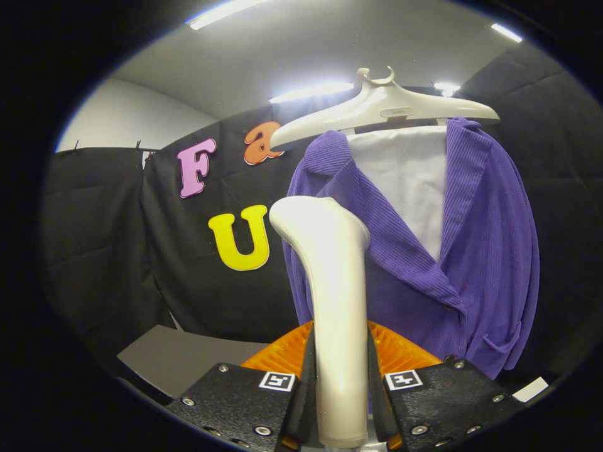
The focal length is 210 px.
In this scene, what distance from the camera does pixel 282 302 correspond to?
0.874 m

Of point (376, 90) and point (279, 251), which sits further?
point (279, 251)

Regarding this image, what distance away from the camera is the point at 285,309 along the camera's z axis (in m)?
0.873

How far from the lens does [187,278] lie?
92.2cm

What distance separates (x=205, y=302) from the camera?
3.019 ft

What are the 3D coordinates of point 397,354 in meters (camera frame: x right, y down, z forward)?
(0.047, 0.078, 0.079)

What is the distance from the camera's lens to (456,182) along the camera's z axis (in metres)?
0.181

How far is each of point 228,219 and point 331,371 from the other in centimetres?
90.6

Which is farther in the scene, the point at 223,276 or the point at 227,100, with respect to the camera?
the point at 227,100

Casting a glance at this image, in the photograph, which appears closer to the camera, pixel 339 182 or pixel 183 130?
pixel 339 182

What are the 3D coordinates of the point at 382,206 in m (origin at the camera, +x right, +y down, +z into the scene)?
(0.089, -0.025, 0.215)

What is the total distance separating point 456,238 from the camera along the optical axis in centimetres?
18.2

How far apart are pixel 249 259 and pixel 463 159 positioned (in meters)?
0.880

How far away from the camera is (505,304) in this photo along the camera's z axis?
0.500 feet

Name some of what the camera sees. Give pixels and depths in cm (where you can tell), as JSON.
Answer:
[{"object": "pale hanger", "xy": [382, 108]}, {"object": "steamer", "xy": [333, 295]}, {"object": "purple jacket", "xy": [483, 252], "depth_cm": 17.4}]

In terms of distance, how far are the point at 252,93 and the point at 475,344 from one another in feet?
9.675

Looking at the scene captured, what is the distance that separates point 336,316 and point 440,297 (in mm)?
152

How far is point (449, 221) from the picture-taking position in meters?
0.187
